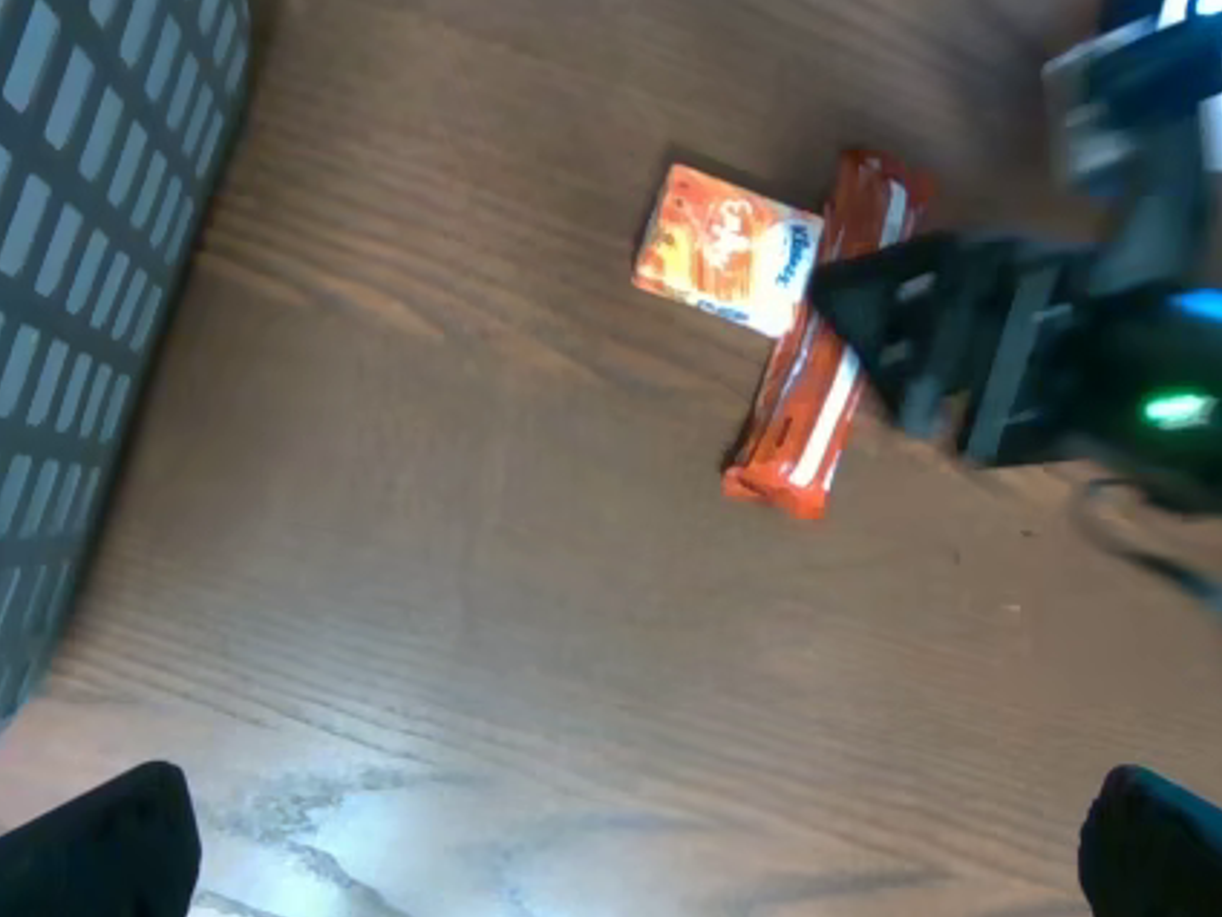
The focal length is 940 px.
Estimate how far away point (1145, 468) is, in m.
0.265
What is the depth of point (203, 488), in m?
0.409
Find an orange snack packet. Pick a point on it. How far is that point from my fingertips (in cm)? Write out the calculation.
Where the fingertips would meet: at (625, 817), depth ≈ 9.5 cm
Orange snack packet: at (727, 243), depth ≈ 41.6 cm
Ahead = object depth − fingertip depth = 41.6 − 9.5 = 32.1 cm
Right of the fingertips ≈ 4.2 cm
Down from the fingertips ≈ -14.1 cm
Straight-line distance = √(ahead² + right² + down²) = √(32.1² + 4.2² + (-14.1)²) = 35.3 cm
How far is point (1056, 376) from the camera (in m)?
0.283
